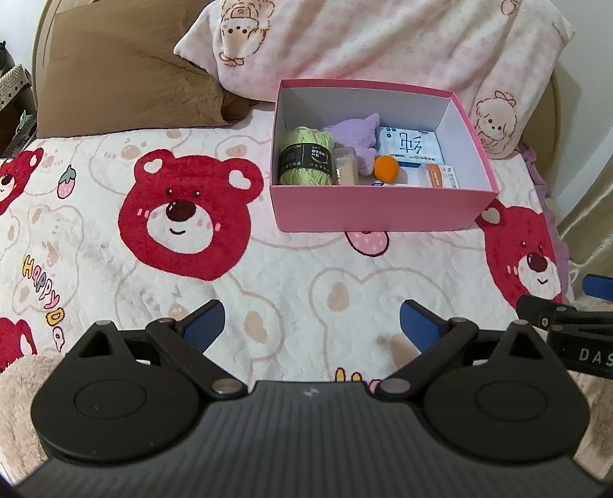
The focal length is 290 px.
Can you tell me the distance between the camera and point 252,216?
399 millimetres

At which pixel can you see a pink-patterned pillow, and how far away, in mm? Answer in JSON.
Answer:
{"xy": [383, 46], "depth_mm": 372}

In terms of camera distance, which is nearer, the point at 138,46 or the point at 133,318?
the point at 133,318

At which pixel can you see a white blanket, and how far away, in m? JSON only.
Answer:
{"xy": [268, 291], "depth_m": 0.346}

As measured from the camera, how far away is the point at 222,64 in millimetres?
397

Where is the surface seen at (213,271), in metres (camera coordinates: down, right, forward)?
(0.042, -0.124, 0.355)

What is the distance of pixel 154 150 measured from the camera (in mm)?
451

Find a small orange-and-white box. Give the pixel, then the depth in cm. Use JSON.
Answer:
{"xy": [441, 176], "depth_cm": 39.8}

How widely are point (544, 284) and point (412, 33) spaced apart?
1.484 ft

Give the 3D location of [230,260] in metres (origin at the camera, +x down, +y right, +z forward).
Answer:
(0.029, -0.104, 0.364)

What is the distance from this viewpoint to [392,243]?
0.385 metres

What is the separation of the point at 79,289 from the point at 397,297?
0.450 m

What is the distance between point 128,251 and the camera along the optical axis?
35.7cm

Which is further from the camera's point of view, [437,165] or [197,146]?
[197,146]

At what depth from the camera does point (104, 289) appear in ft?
1.059

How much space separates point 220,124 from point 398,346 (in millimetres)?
446

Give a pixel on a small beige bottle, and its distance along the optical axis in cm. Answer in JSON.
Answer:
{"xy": [347, 165], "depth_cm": 38.1}

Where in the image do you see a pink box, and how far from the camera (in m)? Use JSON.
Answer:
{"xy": [379, 207], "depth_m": 0.334}

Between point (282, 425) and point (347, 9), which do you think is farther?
point (347, 9)

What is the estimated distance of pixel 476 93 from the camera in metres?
0.389

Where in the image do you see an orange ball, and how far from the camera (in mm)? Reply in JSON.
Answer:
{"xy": [387, 167], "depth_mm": 403}

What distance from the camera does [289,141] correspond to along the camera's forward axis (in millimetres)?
375

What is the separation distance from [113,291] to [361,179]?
398mm
